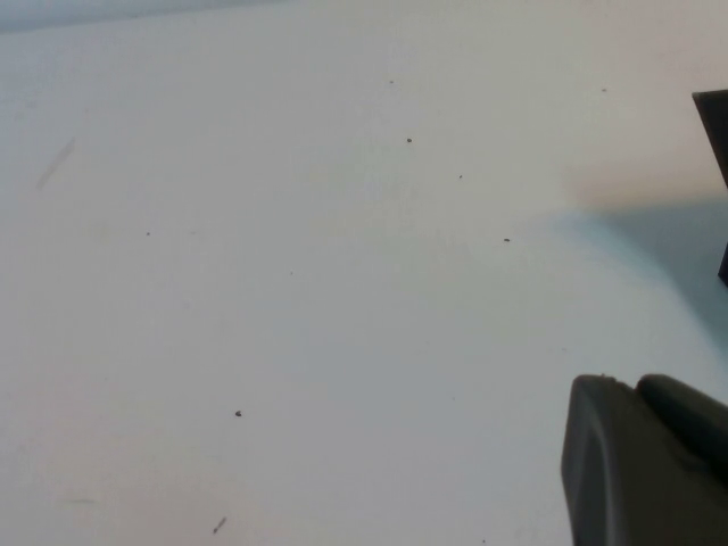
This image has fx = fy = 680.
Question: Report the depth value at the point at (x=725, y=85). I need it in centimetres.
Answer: Approximately 46 cm

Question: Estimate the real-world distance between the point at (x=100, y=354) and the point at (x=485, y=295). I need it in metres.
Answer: Approximately 0.20 m

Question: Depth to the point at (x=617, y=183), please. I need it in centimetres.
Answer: Approximately 40 cm

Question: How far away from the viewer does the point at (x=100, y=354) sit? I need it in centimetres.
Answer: Approximately 36 cm

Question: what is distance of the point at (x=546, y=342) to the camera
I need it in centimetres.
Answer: Approximately 33 cm

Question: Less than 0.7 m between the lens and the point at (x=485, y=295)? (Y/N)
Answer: Y

